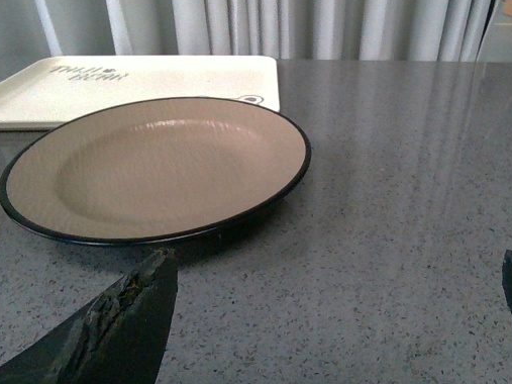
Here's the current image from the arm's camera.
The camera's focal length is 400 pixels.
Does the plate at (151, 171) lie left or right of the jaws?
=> left
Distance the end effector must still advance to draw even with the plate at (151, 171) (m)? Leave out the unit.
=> 0.214
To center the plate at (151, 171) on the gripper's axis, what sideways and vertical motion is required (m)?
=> 0.130 left / 0.099 down
